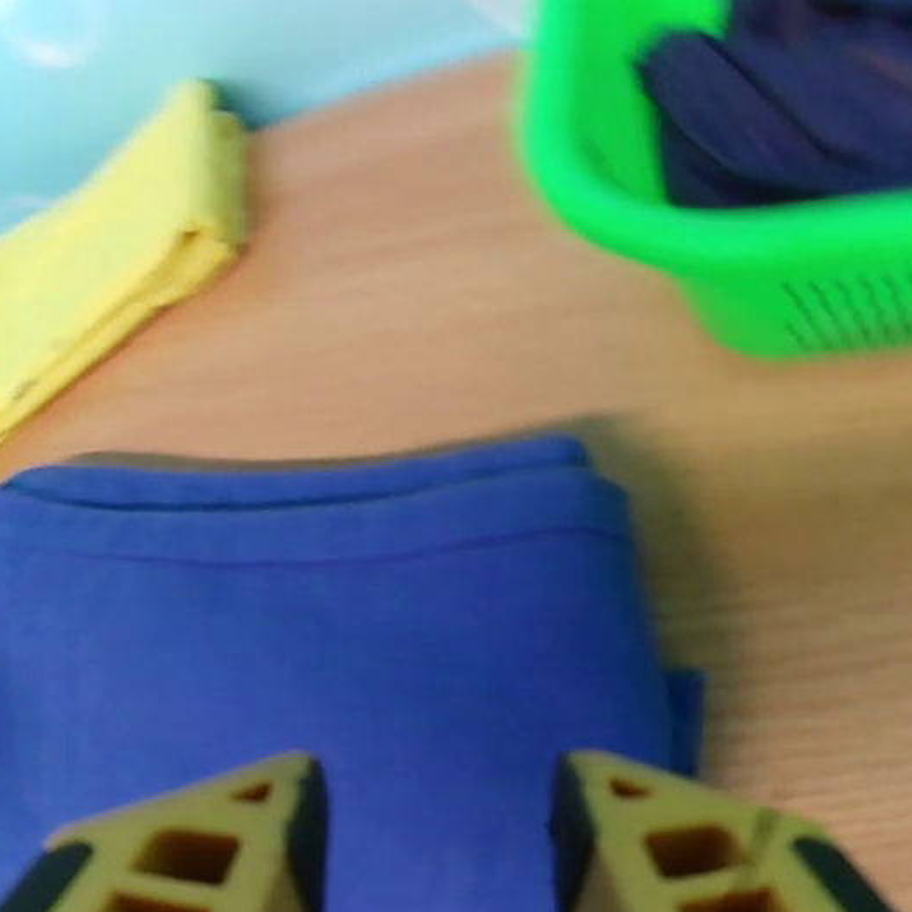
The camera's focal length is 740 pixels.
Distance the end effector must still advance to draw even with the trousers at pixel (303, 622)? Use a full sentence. In the gripper's forward direction, the gap from the tips to the trousers at pixel (303, 622) measures 11.0 centimetres.
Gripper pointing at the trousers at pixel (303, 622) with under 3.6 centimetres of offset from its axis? no
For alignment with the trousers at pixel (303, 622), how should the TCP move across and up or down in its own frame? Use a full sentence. Aligning the claw with the trousers at pixel (303, 622) in the gripper's frame takes 4.5 centimetres to the left and 7.2 centimetres down.
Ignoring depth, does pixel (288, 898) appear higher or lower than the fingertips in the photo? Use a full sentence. Pixel (288, 898) is lower in the photo.
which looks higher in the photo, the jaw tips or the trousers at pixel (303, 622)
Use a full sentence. The trousers at pixel (303, 622) is higher in the photo.
